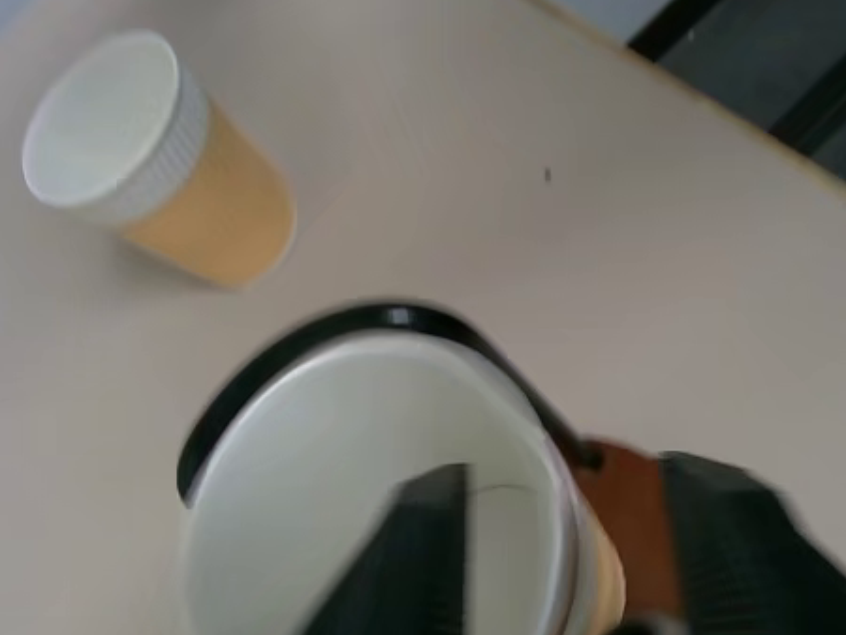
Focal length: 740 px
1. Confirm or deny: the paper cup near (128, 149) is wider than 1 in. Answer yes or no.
Yes.
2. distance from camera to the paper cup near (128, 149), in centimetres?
Its depth is about 23.7 cm.
